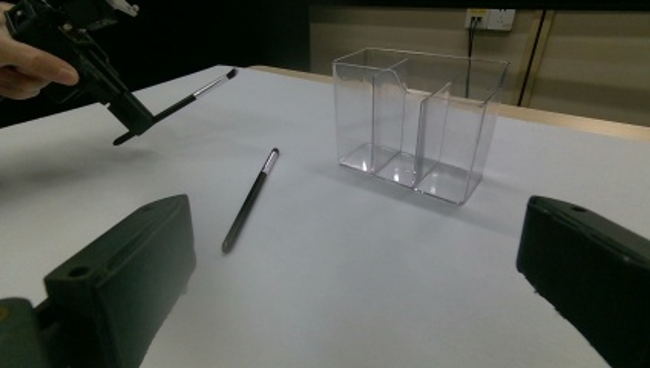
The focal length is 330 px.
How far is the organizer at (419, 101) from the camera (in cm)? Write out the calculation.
Actual span ≈ 12.9 cm
Opposite edges: (336, 116), (492, 133)
Apparent span = √((492 - 336)² + (133 - 116)²) = 157 px
Distance = focal length · actual span / apparent span = 330 · 12.9 / 157 = 27.1 cm
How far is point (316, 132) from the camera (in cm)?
40.0
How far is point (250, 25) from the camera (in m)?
1.131
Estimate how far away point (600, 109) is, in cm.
121.6
